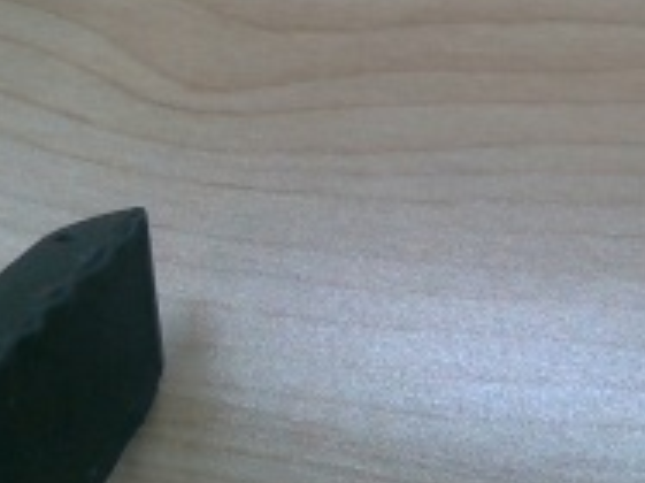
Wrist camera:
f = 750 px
Question: Tell me the distance from the viewpoint to pixel (x=605, y=146). Answer in inches.
Answer: 4.4 in

Question: Please report the distance between the lens and pixel (x=343, y=167). Answer in inches.
Answer: 4.6 in

Question: Less than 2 in from the camera: is that where pixel (x=612, y=112) is?
Answer: nope

Question: In this photo, does pixel (x=39, y=336) lie less than 7 in from the point the shot was taken from?
Answer: yep

Question: If I'm looking through this camera, how far away is pixel (x=298, y=346) in inches?
Answer: 4.1 in

